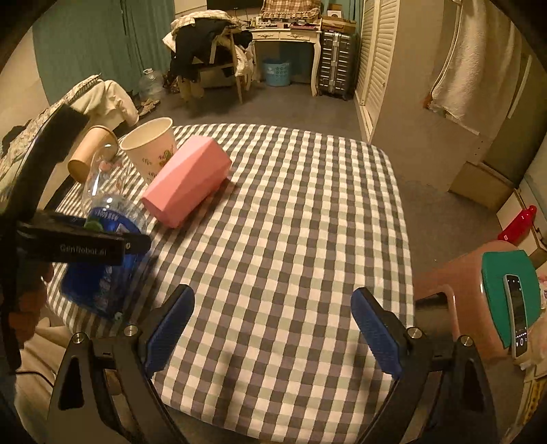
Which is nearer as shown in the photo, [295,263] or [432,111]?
[295,263]

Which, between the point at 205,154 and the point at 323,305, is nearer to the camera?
the point at 323,305

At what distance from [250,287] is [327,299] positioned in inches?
2.60

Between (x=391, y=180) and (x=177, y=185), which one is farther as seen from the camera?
(x=391, y=180)

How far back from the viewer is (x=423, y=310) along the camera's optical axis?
60.2 centimetres

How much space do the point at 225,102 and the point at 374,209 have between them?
1.937m

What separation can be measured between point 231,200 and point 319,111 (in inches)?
65.11

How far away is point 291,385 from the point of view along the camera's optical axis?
0.126 m

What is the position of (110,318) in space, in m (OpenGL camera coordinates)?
(-0.155, -0.085, -0.142)

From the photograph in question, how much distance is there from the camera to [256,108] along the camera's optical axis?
5.118 feet

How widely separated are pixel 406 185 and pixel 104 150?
128.2 centimetres

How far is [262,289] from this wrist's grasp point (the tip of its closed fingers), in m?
0.047

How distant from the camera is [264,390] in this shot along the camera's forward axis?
0.409ft

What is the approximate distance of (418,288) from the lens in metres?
0.393

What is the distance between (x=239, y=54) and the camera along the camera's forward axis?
48.40 inches

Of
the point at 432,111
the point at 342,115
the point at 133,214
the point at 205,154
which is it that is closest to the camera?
the point at 133,214

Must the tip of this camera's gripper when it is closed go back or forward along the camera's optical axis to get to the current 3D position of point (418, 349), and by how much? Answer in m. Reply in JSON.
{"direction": "back", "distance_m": 0.074}

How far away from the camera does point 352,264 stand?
183mm

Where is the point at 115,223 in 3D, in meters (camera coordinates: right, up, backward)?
(-0.141, 0.005, -0.150)

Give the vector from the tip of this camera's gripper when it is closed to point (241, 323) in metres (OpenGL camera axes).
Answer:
(-0.026, -0.039, -0.027)

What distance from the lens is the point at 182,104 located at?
1.745 meters

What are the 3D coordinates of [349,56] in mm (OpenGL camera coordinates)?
(693, 1558, -1328)

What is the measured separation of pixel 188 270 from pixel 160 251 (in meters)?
0.043

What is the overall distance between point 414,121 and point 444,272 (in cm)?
81.3

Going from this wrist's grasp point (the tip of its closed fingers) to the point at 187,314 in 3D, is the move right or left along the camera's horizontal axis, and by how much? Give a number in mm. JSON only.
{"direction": "left", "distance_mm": 45}

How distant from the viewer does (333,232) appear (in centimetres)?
20.5

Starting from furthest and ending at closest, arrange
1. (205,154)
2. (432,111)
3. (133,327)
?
(432,111)
(205,154)
(133,327)
